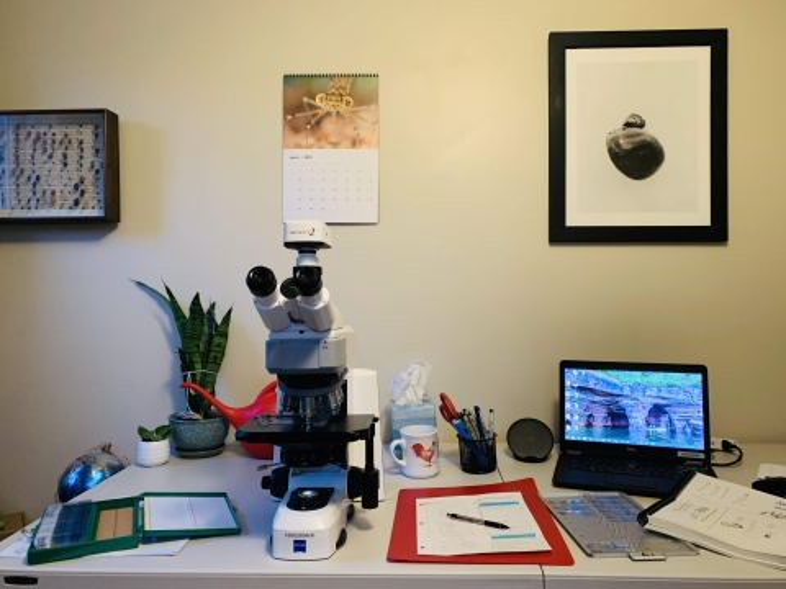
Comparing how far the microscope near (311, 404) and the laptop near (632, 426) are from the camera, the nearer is the microscope.
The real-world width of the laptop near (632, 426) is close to 0.33 m.
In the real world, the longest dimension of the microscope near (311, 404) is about 0.57 m.
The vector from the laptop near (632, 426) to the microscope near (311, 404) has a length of 0.75 m.
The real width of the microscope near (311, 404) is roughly 0.24 m.
